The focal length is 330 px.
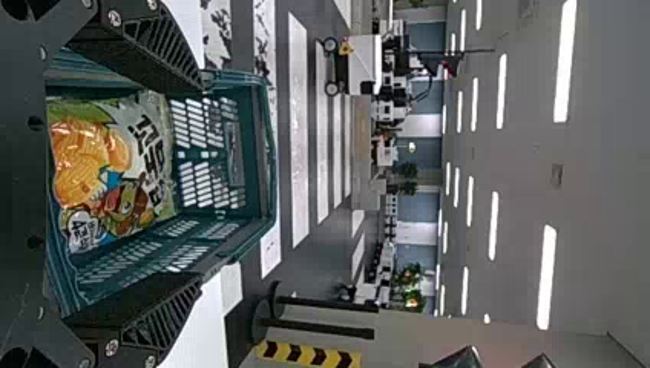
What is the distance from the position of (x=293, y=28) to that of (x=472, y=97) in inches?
254.16

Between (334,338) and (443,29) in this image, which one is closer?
(334,338)

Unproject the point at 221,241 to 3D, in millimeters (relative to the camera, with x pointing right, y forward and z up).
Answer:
(-123, 395, -70)

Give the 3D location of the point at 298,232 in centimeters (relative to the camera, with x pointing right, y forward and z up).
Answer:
(-27.8, 343.5, -51.4)

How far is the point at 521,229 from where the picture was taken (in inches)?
181.57

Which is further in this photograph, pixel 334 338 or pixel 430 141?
pixel 430 141

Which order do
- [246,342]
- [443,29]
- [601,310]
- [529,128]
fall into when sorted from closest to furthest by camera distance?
[246,342] → [601,310] → [529,128] → [443,29]

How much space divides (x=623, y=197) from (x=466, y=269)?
6.19 m

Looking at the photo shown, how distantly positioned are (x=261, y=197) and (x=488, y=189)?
6894mm

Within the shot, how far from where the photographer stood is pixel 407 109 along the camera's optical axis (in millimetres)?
9902

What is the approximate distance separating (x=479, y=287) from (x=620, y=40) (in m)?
5.48

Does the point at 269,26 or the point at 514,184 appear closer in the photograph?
the point at 269,26

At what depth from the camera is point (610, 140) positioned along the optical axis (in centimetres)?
268.0

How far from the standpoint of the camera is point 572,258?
125.64 inches

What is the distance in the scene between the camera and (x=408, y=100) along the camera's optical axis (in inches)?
387.60

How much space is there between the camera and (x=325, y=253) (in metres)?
4.68

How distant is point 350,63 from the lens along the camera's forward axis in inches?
164.54

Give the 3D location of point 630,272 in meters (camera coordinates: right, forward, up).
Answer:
(2.227, 2.403, -0.655)

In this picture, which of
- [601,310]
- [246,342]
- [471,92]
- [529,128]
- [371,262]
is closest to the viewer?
[246,342]

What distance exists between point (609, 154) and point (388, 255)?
9.46m

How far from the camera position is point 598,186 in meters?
2.83

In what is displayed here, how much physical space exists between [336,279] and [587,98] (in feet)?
13.37

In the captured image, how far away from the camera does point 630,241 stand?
2.42 meters
